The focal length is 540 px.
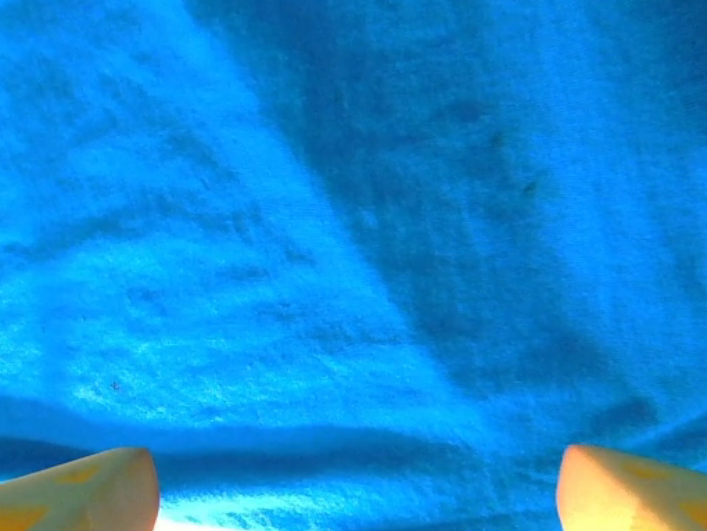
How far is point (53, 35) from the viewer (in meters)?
0.182

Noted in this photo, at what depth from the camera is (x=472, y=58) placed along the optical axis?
12.5 cm

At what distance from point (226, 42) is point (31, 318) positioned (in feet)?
0.557

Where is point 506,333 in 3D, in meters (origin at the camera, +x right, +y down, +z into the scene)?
(0.040, 0.018, 0.142)

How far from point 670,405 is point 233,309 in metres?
0.131

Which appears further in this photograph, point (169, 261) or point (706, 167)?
point (169, 261)

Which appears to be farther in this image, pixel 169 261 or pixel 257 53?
pixel 169 261

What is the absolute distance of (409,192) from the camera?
14.2 centimetres

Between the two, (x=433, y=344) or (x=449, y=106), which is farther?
(x=433, y=344)

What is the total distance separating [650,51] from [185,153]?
0.424 feet

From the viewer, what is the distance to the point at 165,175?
0.179 metres

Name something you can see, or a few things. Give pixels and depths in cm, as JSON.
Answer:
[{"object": "cloth", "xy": [320, 241], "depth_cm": 15.8}]

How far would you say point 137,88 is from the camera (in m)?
0.172

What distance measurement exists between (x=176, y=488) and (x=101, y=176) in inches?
5.11

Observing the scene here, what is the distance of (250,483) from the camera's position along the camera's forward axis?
20.2cm

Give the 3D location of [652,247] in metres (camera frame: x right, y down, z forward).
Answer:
(0.067, -0.004, 0.122)

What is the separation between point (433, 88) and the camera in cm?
13.1

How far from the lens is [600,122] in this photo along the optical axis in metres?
0.119
